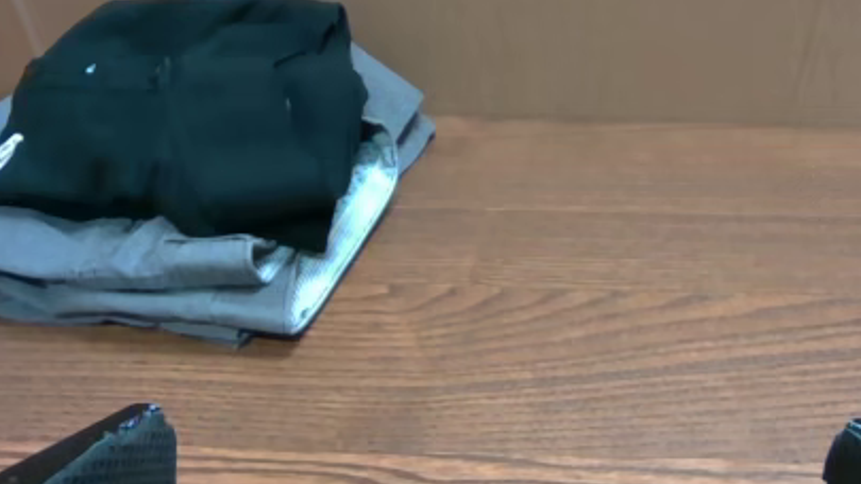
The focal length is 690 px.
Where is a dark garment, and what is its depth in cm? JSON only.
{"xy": [186, 122], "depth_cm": 37.4}
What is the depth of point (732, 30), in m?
0.57
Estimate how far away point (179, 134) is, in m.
0.37
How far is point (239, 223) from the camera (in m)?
0.36
